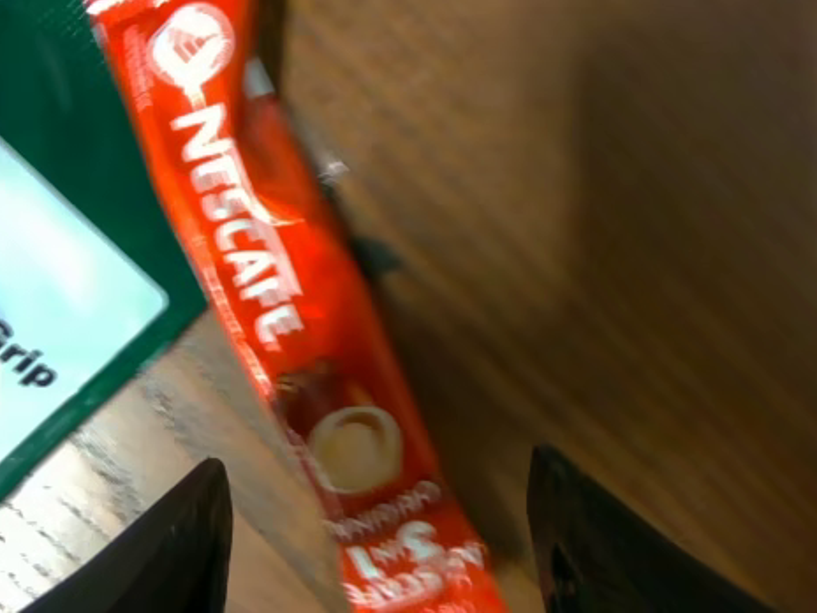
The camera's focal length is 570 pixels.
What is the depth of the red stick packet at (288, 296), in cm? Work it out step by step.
True size ~ 2.8 cm
Edges: (224, 323), (356, 269)
Apparent size = sqrt((356 - 224)**2 + (323 - 269)**2) = 143 px
Distance from the camera = focal length * true size / apparent size = 570 * 2.8 / 143 = 11.2 cm
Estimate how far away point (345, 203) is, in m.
0.125
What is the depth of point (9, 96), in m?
0.108
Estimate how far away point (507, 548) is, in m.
0.133
